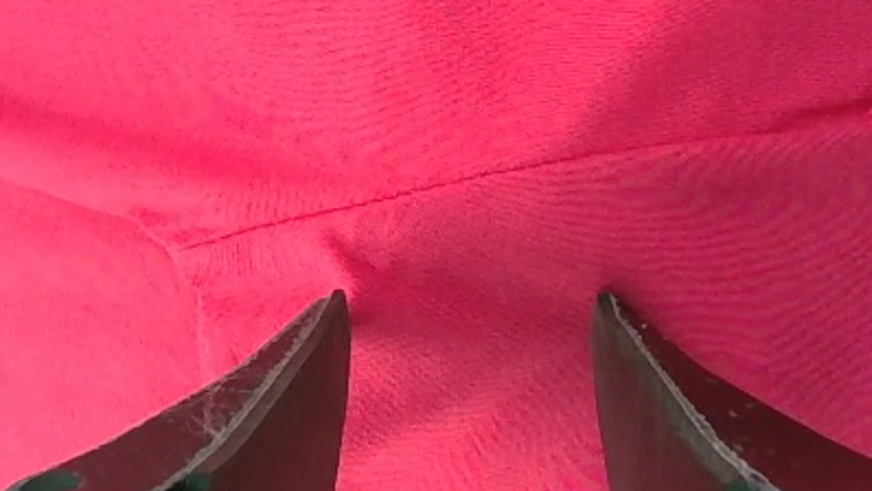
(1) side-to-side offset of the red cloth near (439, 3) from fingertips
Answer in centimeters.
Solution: 0.5 cm left
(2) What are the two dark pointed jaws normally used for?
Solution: Gripping objects
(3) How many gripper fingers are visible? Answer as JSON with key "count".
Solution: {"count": 2}
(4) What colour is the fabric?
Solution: Bright pinkish red
